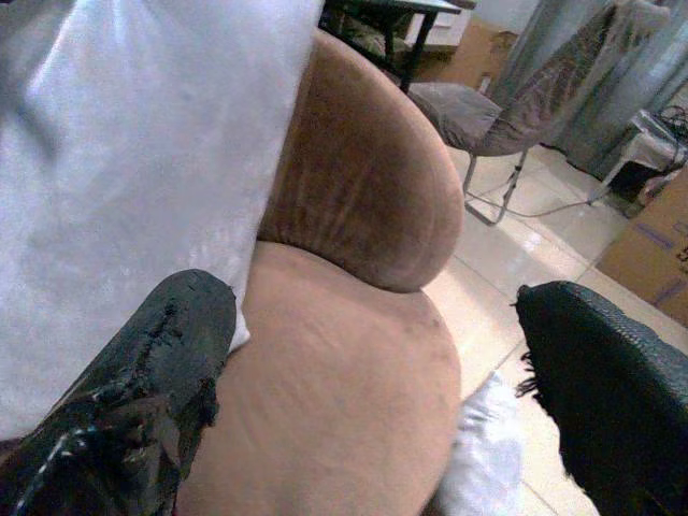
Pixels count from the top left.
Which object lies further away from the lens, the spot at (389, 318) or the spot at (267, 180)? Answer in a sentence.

The spot at (389, 318) is the more distant one.

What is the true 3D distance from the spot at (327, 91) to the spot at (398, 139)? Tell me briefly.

Approximately 0.134 m.

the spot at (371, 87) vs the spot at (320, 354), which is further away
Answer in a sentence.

I think the spot at (371, 87).

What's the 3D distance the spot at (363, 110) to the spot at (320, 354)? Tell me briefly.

Approximately 0.379 m.

